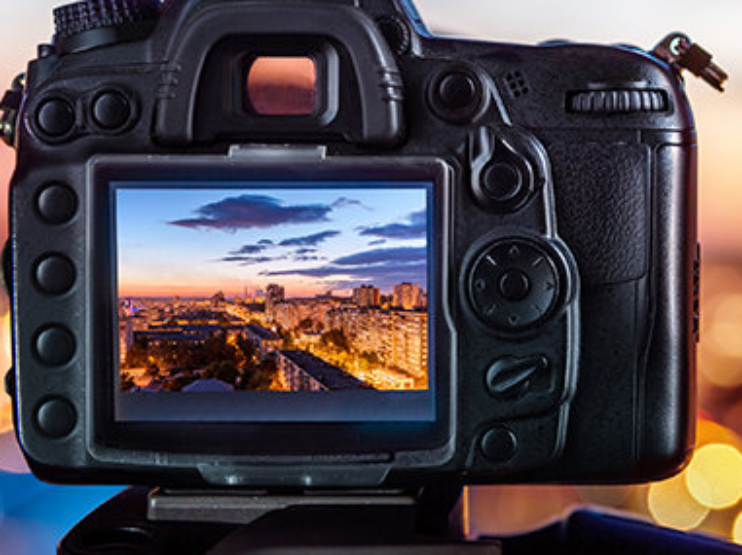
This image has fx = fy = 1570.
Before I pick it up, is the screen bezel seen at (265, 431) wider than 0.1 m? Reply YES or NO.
NO.
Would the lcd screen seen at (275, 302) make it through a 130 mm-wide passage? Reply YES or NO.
YES.
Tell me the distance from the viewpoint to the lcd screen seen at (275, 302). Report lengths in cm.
Approximately 30.7 cm.
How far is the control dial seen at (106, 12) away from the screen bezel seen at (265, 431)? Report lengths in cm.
Approximately 8.8 cm.
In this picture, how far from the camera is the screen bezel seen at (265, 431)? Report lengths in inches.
Approximately 12.1 in.
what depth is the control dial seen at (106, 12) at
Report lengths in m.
Approximately 0.307 m.
